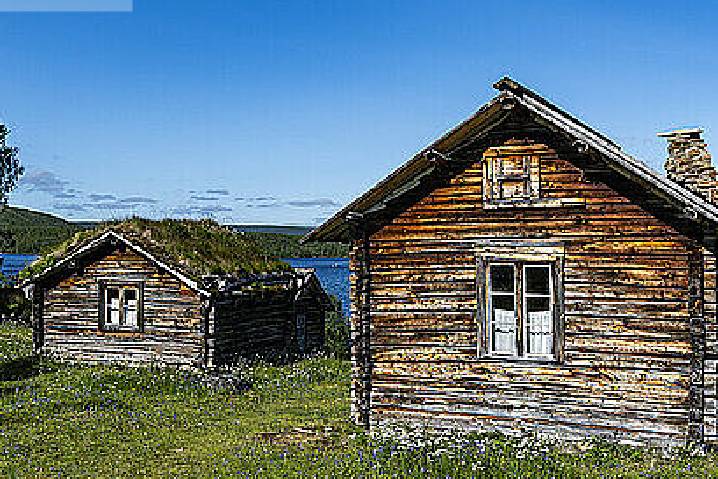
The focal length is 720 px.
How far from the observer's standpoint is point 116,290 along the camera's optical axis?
26470 mm

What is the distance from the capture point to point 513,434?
46.9 feet

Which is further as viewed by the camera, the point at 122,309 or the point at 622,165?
the point at 122,309

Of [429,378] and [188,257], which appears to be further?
[188,257]

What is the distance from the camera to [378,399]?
15.7m

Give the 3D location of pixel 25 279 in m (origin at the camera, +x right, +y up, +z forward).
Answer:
(-12.35, -1.50, 27.56)

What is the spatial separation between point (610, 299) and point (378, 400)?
213 inches

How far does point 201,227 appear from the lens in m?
29.7

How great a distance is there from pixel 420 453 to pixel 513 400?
2.23 m

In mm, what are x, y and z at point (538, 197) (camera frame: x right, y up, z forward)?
(3545, 832, 14146)

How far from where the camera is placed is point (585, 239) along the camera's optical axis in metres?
13.8

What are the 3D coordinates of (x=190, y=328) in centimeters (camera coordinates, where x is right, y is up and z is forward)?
(-574, -306, 2511)

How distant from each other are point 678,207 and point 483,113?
13.2 ft

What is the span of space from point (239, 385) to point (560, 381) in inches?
455

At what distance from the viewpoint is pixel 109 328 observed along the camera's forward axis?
26288mm

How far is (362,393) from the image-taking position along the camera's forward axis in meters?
15.8

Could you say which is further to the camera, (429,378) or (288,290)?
(288,290)

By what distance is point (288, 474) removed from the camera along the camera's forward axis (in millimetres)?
12942

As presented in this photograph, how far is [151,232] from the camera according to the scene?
26326mm

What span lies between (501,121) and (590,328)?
14.5ft

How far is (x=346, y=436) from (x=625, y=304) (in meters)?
6.54
